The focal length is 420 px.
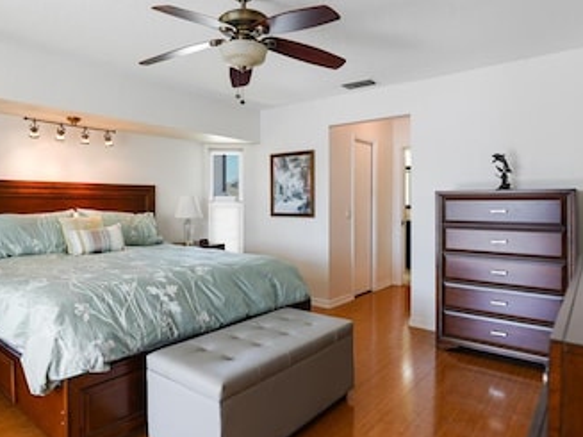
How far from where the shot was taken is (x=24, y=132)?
3778mm

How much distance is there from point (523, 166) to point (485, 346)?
158cm

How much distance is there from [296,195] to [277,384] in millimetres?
3359

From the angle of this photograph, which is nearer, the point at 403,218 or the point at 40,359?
the point at 40,359

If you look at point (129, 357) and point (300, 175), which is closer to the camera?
point (129, 357)

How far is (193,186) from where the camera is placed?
5596 mm

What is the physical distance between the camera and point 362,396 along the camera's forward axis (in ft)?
9.73

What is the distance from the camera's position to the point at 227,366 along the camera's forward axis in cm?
202

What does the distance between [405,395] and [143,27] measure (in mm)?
3101

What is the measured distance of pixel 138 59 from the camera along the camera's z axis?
3.43 m

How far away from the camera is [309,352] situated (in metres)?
2.42

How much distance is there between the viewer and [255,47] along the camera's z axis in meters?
2.29

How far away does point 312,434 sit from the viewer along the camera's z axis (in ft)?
8.10

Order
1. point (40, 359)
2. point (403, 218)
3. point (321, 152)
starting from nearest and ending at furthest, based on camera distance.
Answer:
point (40, 359), point (321, 152), point (403, 218)

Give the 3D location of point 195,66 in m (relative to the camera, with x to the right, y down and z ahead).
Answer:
(-0.90, -1.36, 3.65)

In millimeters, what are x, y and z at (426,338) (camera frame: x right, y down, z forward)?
(1218, 1120, 4283)

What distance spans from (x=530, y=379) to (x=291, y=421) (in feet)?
6.70

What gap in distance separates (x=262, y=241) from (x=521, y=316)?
301cm

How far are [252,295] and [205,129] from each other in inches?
96.3

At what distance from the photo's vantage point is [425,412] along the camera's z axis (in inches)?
110

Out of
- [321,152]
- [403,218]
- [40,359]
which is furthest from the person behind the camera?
[403,218]

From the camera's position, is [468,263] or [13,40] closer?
[13,40]

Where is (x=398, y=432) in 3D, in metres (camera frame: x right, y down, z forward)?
(0.57, 1.20, 2.55)
